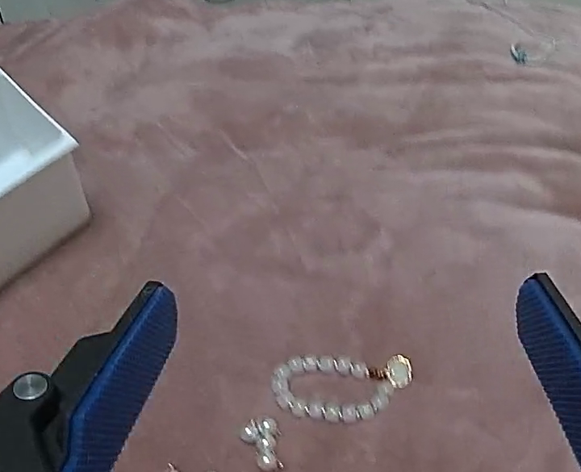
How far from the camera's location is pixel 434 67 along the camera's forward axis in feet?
1.77

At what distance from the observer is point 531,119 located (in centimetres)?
44.9

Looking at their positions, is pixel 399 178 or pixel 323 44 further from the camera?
pixel 323 44

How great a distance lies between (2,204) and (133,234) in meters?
0.12

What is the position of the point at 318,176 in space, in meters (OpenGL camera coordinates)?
(0.025, 0.054, -0.450)

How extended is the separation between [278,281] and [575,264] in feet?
0.73

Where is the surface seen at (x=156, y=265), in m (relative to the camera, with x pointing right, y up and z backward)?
(-0.108, -0.026, -0.392)

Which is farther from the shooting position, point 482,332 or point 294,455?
point 482,332

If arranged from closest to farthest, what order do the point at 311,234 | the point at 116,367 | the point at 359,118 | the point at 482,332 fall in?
the point at 116,367, the point at 482,332, the point at 311,234, the point at 359,118

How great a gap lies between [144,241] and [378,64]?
350mm

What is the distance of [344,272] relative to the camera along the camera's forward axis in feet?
1.21

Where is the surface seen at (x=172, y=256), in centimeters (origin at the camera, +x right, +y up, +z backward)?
(-9.6, -1.9, -39.9)

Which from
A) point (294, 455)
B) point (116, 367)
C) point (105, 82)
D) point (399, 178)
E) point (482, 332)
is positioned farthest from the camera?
point (105, 82)

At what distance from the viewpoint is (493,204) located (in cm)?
39.0

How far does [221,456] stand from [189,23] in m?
0.69

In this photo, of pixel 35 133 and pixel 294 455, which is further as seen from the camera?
pixel 35 133

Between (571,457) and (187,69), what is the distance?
1.923 ft

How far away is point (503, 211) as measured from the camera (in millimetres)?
381

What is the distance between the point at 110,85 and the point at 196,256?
351mm

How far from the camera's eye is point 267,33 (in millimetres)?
686

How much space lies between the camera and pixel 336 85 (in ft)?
1.81

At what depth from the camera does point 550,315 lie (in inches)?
3.63

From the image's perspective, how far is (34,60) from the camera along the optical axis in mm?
631
